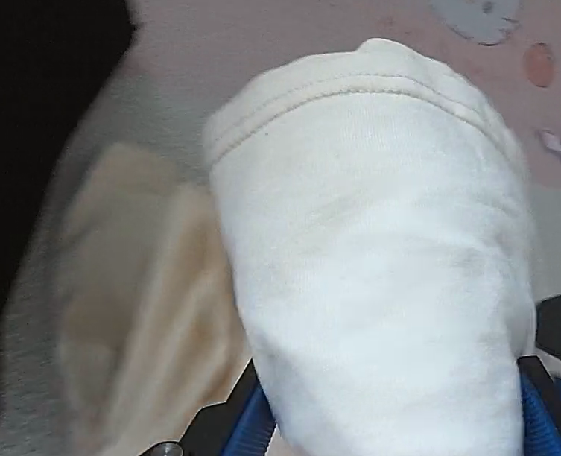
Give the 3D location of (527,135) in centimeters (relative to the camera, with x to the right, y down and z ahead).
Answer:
(25.8, -10.1, 43.2)

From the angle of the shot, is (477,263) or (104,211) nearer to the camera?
(477,263)

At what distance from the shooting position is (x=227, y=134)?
0.125 metres

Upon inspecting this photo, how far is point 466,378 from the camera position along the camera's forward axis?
0.286 ft

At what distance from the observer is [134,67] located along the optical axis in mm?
254

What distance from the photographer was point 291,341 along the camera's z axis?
0.333 ft

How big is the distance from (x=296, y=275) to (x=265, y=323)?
0.045 ft

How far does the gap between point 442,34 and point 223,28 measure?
0.220 m

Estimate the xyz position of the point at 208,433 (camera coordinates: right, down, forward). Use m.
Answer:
(-0.017, 0.042, 0.089)

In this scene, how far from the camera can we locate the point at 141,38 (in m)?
0.259

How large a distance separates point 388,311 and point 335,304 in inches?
0.46

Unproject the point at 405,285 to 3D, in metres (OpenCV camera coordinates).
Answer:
(0.026, 0.012, 0.095)

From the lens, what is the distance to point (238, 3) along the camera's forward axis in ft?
0.956

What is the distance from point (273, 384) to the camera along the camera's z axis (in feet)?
0.353

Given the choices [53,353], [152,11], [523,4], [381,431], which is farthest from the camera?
[523,4]

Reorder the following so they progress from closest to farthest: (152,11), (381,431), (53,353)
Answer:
(381,431)
(53,353)
(152,11)

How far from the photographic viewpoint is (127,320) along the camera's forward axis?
196 mm

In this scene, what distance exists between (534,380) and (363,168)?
0.064 metres

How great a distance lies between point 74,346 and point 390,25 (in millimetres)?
333

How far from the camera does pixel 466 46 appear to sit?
0.404m

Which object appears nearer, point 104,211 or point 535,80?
point 104,211

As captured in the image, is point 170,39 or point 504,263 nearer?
point 504,263

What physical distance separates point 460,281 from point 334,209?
33 mm
